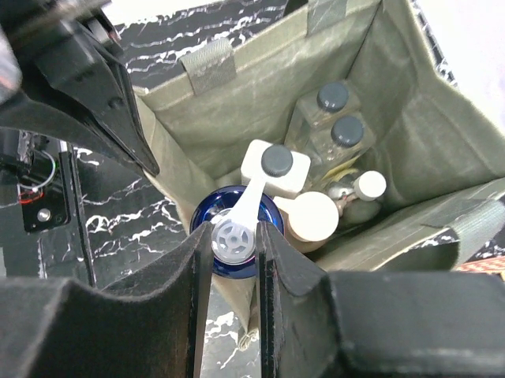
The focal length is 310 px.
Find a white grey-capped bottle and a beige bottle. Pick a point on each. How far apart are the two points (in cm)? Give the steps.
White grey-capped bottle: at (276, 167), depth ≈ 34.1 cm
Beige bottle: at (313, 216), depth ≈ 29.8 cm
Gap in the image plane ≈ 6.0 cm
Depth gap = 34.1 - 29.8 = 4.3 cm
Straight-line distance = √(gap in the image plane² + depth gap²) = √(6.0² + 4.3²) = 7.4 cm
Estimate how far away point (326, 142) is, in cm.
36.7
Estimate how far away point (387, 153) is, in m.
0.384
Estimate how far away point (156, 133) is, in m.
0.255
